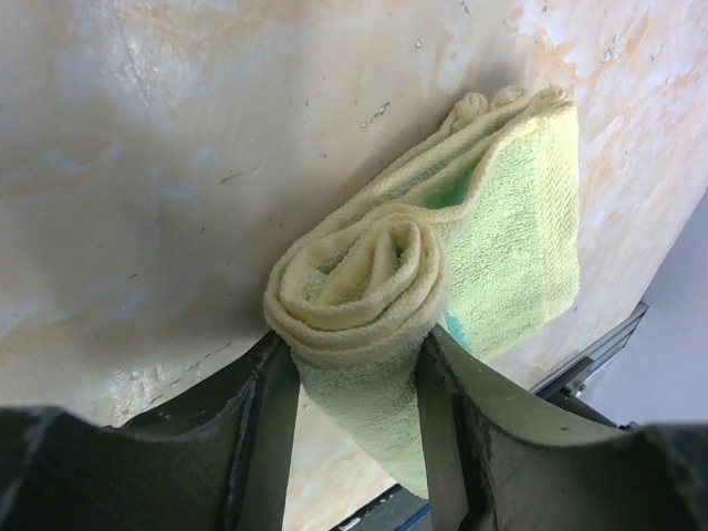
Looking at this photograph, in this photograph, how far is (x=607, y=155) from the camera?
0.271 m

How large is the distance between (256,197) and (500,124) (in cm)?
8.1

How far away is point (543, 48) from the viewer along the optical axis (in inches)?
6.77

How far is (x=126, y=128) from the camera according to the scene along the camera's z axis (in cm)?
9.0

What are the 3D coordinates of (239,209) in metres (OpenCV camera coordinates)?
(-0.028, -0.014, 0.116)

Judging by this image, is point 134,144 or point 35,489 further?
point 134,144

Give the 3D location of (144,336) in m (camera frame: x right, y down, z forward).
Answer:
(-0.051, 0.017, 0.116)

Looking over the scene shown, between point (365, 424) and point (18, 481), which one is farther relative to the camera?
point (365, 424)

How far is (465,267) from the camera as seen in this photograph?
6.25 inches

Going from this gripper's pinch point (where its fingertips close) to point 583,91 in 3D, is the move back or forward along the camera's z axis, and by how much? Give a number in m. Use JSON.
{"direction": "forward", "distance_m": 0.061}

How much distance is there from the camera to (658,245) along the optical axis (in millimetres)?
526

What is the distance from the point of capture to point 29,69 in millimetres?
75

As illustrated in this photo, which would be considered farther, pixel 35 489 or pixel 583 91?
pixel 583 91

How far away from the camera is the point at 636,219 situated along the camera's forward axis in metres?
0.394

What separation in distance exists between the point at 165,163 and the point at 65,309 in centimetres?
3.7

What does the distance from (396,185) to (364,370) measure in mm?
55

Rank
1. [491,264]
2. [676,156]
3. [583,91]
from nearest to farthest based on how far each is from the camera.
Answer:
[491,264]
[583,91]
[676,156]

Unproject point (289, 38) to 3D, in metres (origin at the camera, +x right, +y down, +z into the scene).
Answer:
(-0.014, -0.049, 0.103)

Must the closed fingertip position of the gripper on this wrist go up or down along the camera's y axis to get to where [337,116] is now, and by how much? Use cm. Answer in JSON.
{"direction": "up", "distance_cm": 5.8}

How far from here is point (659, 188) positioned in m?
0.394

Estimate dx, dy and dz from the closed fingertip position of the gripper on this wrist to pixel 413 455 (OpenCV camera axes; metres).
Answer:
(0.019, 0.043, 0.007)

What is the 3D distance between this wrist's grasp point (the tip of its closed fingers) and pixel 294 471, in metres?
0.091

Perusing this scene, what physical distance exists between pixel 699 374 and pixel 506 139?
0.700 meters

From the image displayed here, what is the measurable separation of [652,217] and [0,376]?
0.485m

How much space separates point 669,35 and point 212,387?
0.939 feet

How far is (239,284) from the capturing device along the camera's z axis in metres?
0.129

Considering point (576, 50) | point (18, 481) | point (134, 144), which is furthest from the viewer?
point (576, 50)
